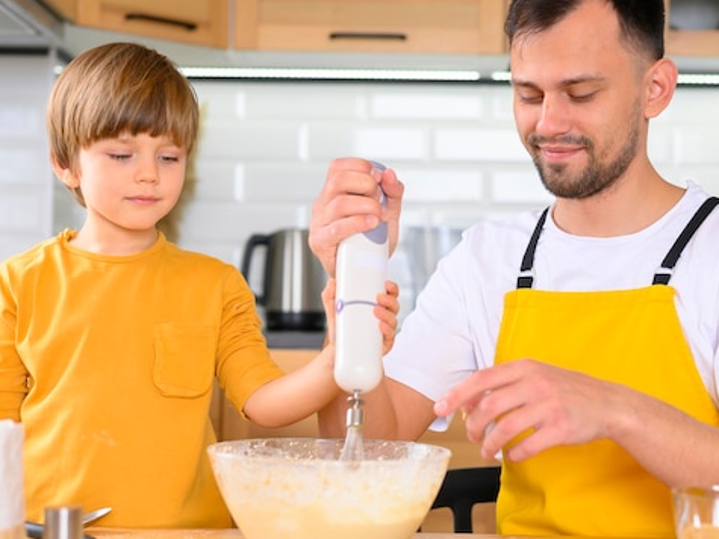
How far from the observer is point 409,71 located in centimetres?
324

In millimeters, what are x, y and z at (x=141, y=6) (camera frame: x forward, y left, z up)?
(2967, 548, 660)

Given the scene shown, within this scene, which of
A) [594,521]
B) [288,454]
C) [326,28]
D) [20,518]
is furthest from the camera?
[326,28]

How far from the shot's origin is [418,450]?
1098mm

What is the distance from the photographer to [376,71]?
323 cm

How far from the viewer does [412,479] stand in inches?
39.0

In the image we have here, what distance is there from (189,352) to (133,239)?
0.19 meters

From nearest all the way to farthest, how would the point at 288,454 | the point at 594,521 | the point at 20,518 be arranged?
the point at 20,518, the point at 288,454, the point at 594,521

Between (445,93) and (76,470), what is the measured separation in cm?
203

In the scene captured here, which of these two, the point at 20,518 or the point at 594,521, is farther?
the point at 594,521

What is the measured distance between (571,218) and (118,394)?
26.1 inches

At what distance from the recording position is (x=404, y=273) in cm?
322

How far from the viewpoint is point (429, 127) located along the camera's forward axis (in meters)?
3.29

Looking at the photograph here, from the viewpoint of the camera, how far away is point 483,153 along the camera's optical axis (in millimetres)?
3284

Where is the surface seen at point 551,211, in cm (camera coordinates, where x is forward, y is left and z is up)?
(170, -28, 8)

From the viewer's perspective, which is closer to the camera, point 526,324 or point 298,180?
point 526,324

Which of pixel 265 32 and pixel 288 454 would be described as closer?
pixel 288 454

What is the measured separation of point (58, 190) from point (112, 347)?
1704 millimetres

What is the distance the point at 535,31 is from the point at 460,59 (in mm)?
1543

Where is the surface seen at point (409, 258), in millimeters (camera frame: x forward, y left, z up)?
(3217, -137, 31)

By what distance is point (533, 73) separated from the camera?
1.55m

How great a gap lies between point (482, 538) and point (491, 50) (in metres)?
2.07

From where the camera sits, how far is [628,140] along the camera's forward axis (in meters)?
1.61
